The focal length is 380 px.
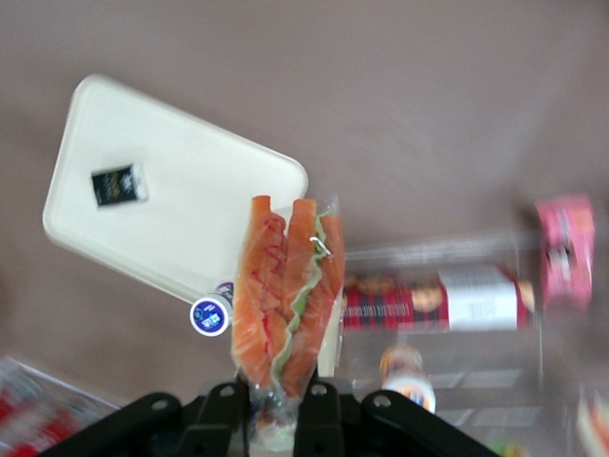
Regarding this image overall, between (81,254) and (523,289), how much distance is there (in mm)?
645

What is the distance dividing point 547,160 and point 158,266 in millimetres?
581

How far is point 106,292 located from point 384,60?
55.9cm

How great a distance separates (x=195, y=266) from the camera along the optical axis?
0.59m

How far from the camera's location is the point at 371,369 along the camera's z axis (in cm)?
56.0

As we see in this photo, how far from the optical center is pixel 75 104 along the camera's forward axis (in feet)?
1.90

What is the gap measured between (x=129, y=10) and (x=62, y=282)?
17.52 inches

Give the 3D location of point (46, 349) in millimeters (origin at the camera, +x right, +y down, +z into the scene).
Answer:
(-452, 211, 657)

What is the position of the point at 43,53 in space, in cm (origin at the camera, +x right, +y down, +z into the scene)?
(-40.2, -27.0, 57.9)

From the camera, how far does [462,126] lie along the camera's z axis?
498 mm

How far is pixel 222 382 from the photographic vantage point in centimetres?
11.4

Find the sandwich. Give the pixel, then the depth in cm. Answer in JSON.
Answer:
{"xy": [285, 287], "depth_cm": 13.4}

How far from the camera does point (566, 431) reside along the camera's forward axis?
533mm

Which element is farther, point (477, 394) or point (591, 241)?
point (477, 394)

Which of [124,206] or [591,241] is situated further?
[124,206]

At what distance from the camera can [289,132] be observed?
53.6 centimetres

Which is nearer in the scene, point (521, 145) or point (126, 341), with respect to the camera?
point (521, 145)

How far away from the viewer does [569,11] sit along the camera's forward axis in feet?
1.51
